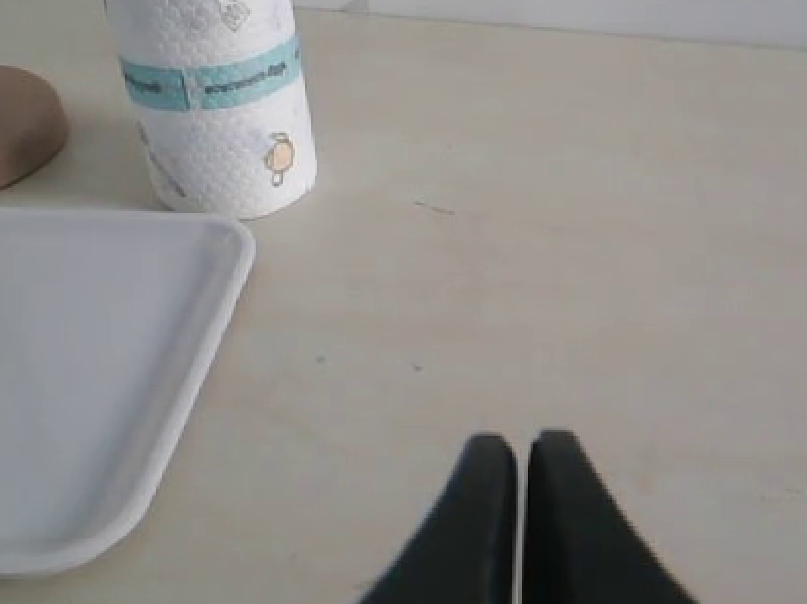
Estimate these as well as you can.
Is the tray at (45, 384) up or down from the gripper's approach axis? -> down
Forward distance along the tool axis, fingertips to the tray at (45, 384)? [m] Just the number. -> 0.231
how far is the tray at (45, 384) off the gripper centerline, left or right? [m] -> 0.183 left
